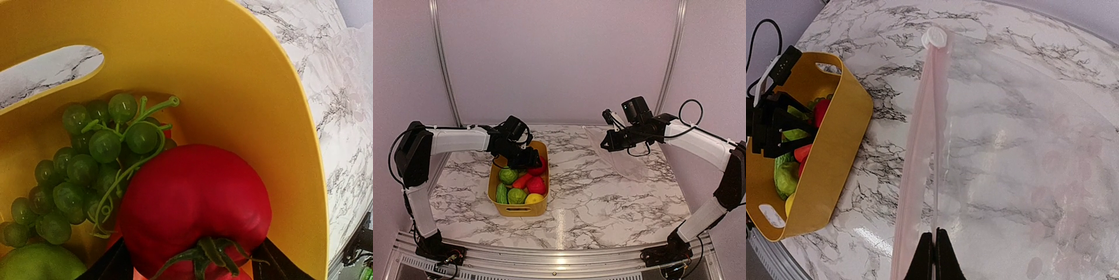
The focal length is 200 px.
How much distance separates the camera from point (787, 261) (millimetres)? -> 328
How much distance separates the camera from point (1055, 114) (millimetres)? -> 266
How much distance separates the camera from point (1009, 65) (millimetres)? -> 307
